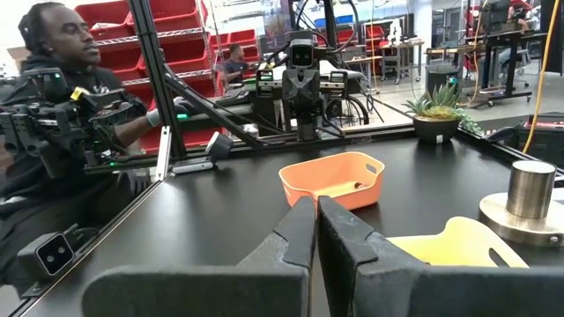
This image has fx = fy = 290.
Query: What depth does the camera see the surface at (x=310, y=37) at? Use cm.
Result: 60.1
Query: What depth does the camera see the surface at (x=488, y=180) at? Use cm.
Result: 49.6
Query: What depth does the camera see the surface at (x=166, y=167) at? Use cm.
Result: 75.9
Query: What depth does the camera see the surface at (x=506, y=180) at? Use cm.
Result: 48.4
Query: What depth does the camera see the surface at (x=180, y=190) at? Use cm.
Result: 64.8
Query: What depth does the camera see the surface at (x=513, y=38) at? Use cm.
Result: 317.5
